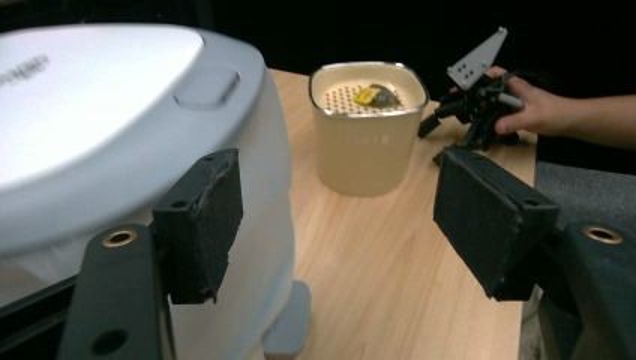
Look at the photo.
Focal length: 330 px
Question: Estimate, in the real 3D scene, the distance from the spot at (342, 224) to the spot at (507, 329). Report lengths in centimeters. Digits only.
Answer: 20.0

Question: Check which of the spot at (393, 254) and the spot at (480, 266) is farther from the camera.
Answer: spot at (393, 254)

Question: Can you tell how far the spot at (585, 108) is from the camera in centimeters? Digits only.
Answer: 42.9

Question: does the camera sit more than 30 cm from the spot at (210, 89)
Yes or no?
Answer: No.

